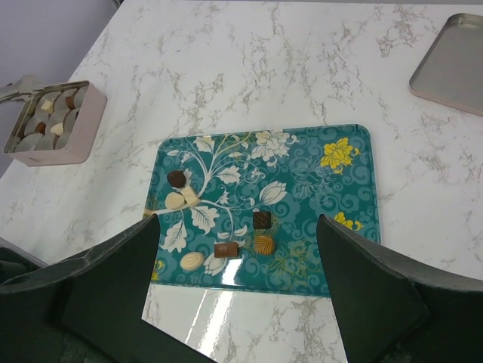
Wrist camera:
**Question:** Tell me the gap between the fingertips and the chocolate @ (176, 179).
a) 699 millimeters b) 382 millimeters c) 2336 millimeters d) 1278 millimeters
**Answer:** b)

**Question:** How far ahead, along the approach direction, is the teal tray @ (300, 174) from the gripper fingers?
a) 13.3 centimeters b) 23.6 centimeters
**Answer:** b)

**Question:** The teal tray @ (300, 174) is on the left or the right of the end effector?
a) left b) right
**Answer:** b)

